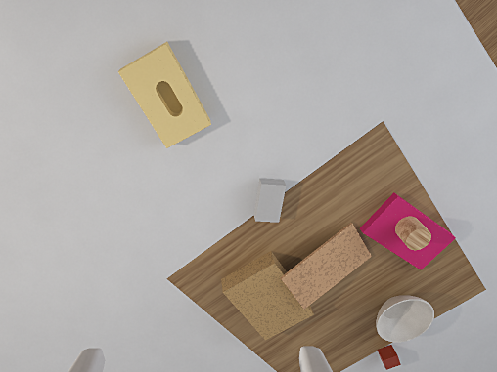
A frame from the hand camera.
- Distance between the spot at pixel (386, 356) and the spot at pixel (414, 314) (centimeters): 8 centimetres
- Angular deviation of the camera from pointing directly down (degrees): 26°
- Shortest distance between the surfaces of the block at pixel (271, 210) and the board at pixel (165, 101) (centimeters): 9 centimetres
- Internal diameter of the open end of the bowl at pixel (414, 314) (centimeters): 8 centimetres
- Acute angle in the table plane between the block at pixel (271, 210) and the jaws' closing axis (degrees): 83°
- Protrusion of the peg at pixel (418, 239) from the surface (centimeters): 3 centimetres
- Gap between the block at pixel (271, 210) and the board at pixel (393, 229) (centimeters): 11 centimetres
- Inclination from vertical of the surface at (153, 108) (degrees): 90°
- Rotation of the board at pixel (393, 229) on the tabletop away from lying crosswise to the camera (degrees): 36°
